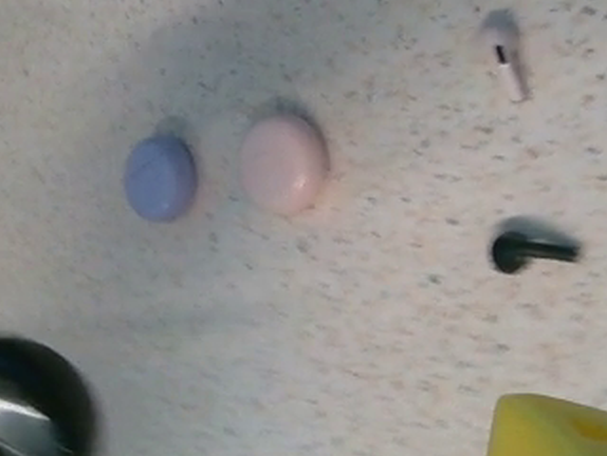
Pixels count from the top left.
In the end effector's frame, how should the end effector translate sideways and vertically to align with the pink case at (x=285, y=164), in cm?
right: 2.5 cm / down: 8.8 cm
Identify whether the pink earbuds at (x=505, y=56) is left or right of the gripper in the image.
right
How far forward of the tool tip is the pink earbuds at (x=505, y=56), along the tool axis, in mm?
204 mm
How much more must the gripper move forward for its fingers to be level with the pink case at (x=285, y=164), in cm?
24.8 cm
